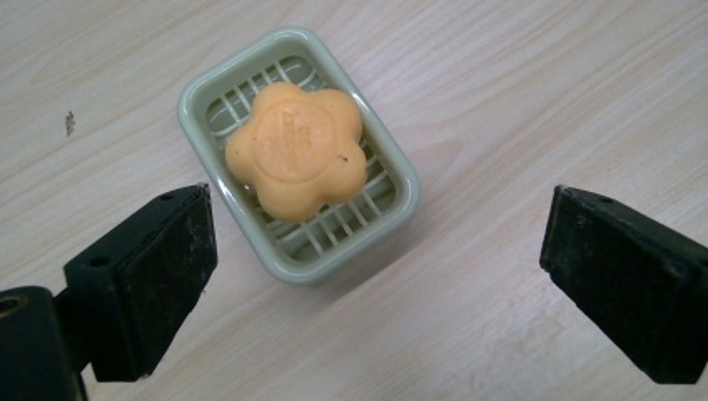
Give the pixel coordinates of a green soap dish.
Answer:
[393, 221]
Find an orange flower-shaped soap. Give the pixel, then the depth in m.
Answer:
[296, 151], 0.157 metres
